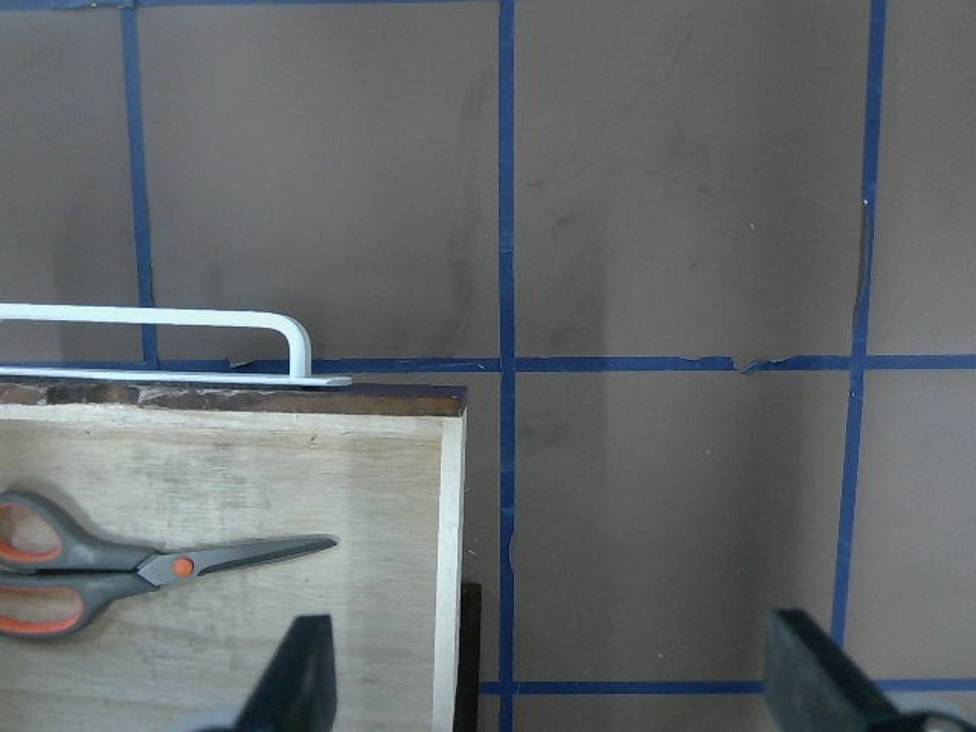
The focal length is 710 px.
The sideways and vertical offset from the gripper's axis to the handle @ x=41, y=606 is 247mm to the left and 85mm down.
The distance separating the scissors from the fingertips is 306mm.
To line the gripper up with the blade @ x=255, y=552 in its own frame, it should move 133mm to the left and 55mm down.
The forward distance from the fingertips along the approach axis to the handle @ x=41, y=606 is 200mm.
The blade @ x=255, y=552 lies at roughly 358mm from the camera.
